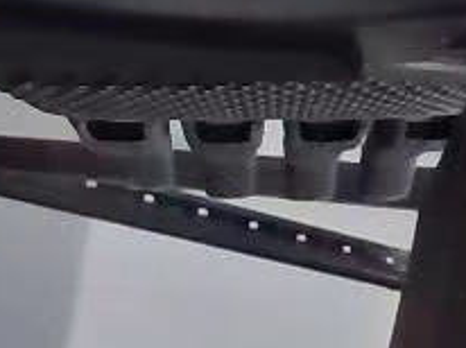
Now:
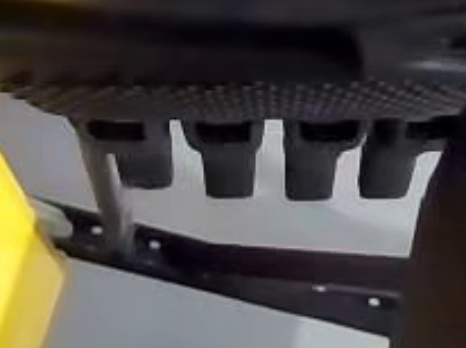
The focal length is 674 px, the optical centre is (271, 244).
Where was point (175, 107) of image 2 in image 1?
on the gripper
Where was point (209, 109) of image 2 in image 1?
on the gripper
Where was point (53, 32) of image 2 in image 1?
on the gripper
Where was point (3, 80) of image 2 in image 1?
on the gripper
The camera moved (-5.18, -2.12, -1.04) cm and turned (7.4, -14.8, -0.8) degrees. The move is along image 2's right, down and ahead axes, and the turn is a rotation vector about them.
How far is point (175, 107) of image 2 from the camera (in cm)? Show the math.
In image 1: it moves with the camera, so can't triangulate
Depth by eye ≈ 8.2 cm
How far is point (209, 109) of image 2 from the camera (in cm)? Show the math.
In image 1: it moves with the camera, so can't triangulate
Depth by eye ≈ 8.4 cm
